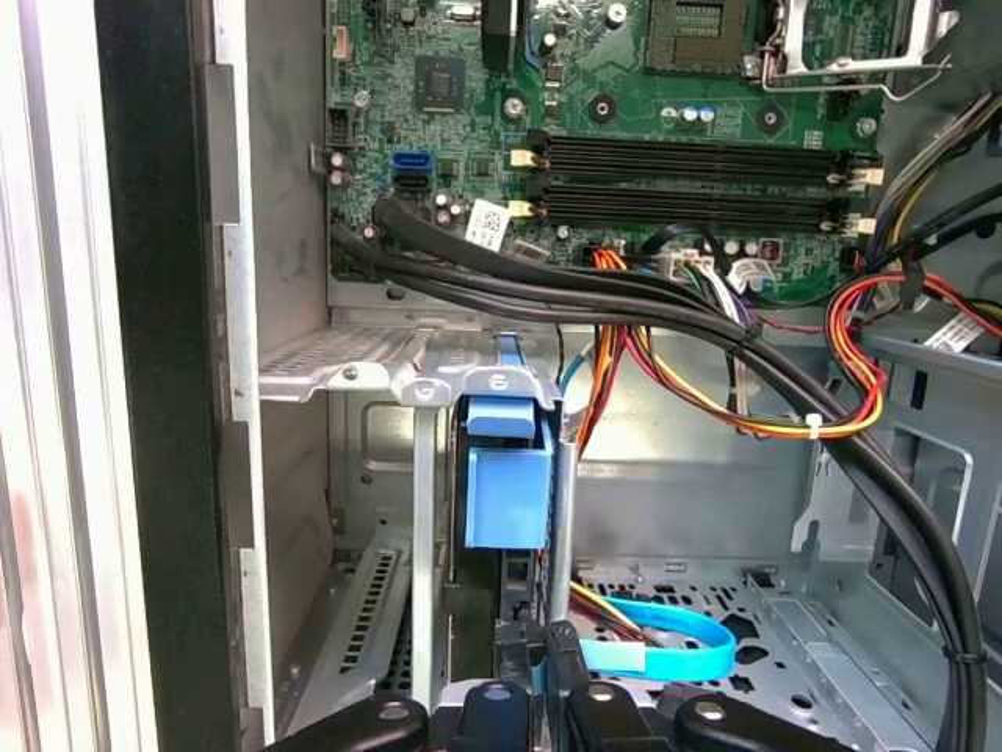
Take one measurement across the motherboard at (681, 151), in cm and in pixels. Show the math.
Physical size ~ 24.3 cm
Opposite edges: (329, 151), (874, 151)
Size in the image = 874 - 329 = 545 px
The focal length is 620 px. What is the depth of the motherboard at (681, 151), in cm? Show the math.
Depth = focal length * physical size / size in the image = 620 * 24.3 / 545 = 27.6 cm
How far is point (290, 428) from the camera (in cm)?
25.2
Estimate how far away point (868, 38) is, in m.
0.264
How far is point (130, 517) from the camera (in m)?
0.141
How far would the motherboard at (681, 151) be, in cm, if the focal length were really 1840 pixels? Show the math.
Depth = focal length * physical size / size in the image = 1840 * 24.3 / 545 = 82.0 cm
